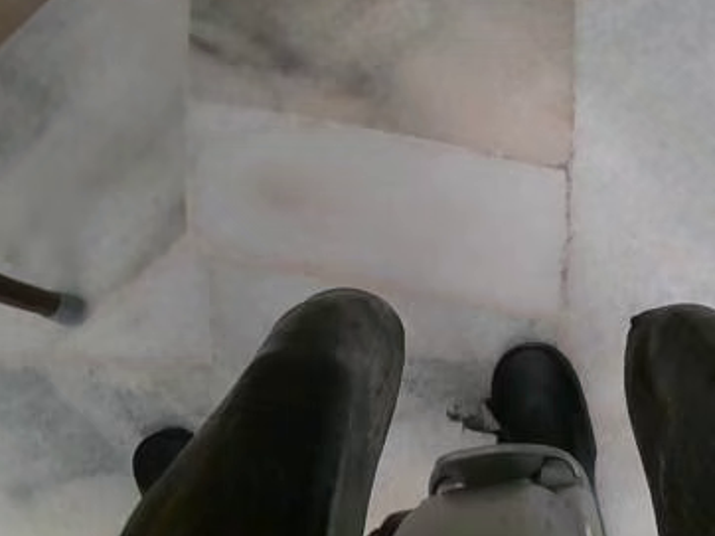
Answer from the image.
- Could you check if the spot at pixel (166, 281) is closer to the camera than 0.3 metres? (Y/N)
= N
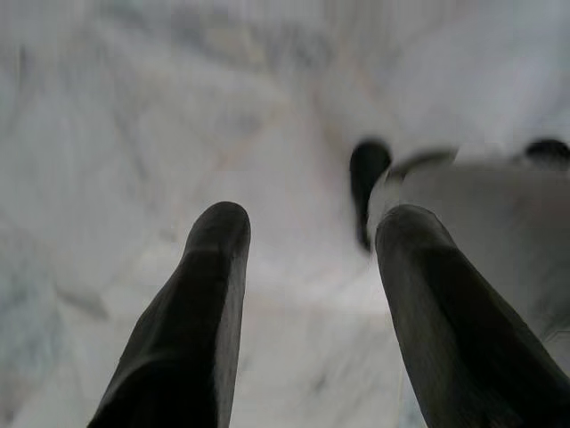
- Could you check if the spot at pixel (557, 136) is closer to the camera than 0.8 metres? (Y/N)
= Y
